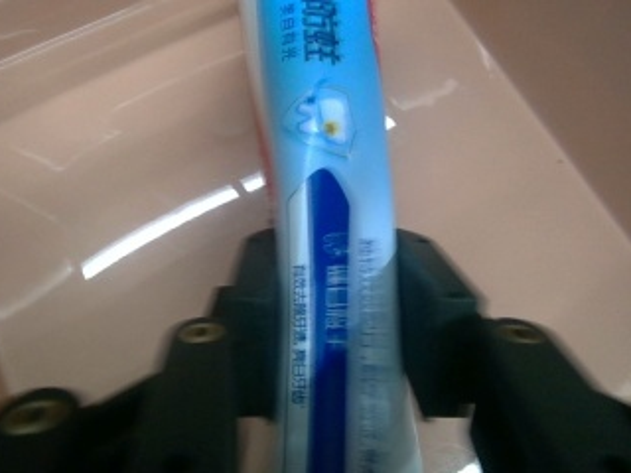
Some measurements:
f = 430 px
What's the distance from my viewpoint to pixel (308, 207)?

~8.2 cm

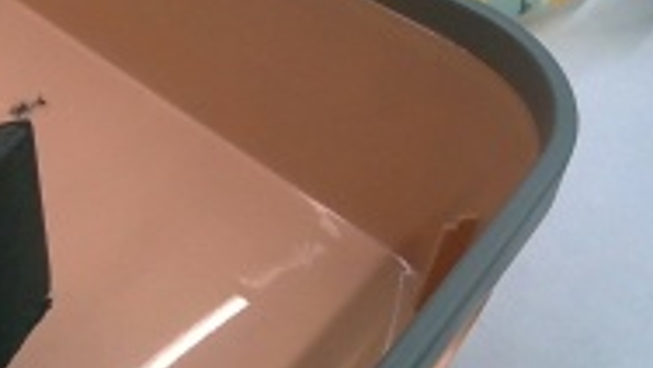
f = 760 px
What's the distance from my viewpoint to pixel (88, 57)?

~27.9 cm

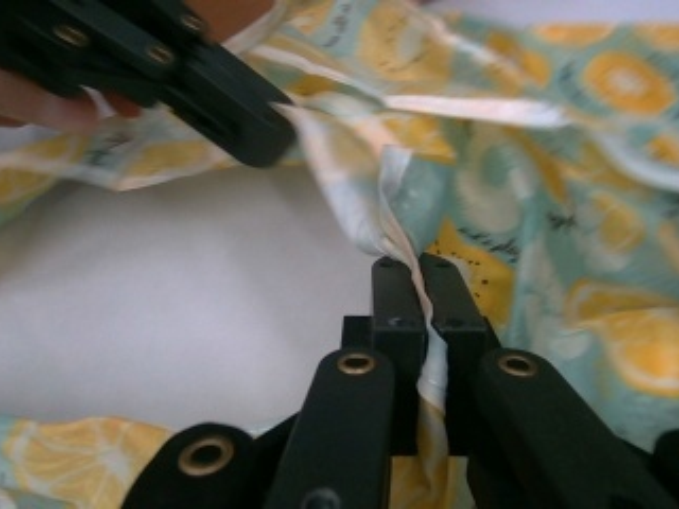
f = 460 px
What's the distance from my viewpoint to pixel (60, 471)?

~13.6 cm

